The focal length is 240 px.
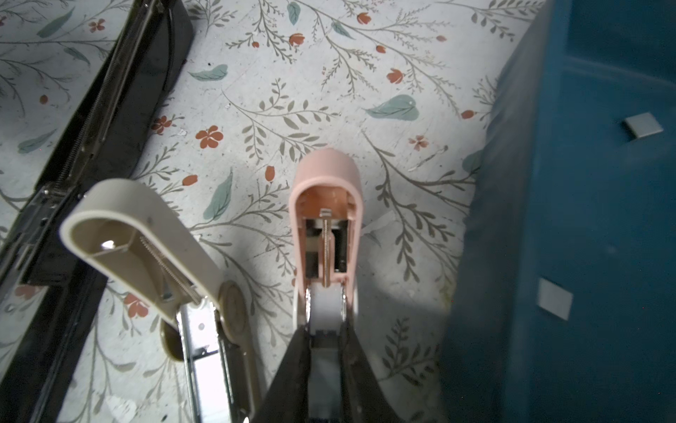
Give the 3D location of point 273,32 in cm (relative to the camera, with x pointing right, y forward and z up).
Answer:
(-3.9, 17.9, 12.2)

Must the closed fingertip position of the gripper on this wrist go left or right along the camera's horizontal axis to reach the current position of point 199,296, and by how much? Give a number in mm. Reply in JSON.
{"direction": "left", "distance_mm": 54}

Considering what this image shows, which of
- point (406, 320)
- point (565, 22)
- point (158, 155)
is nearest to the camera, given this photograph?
point (565, 22)

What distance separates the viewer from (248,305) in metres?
0.123

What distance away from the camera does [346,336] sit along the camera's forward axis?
8.8 centimetres

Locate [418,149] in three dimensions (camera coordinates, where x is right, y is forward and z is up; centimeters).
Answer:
(5.7, 14.5, 3.2)

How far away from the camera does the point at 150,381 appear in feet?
0.375

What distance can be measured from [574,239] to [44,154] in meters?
0.317

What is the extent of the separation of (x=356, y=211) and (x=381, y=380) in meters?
0.084

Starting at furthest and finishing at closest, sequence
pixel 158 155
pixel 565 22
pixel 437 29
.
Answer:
pixel 437 29, pixel 158 155, pixel 565 22

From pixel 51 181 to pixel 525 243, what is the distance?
0.199 metres

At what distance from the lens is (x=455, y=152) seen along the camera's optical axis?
0.143 metres

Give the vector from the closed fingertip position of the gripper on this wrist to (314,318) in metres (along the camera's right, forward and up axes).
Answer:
(-0.003, 0.002, 0.007)

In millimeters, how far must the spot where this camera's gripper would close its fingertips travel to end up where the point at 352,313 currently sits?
16

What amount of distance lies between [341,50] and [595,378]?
0.710 ft

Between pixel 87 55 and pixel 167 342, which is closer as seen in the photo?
pixel 167 342

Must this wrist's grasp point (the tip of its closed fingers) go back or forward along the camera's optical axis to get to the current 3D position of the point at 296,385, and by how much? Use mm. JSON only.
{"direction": "back", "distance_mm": 27}

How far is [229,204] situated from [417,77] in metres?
0.145

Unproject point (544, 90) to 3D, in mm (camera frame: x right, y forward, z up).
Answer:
(71, 76, 35)

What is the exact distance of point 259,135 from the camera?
153mm

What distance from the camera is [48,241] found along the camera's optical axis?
0.107 metres

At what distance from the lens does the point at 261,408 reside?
0.059 meters

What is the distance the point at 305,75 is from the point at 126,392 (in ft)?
0.637

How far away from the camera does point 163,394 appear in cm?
11.2

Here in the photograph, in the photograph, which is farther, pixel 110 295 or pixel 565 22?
pixel 110 295

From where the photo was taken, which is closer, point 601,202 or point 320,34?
point 601,202

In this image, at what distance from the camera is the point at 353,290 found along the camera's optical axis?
0.321 ft
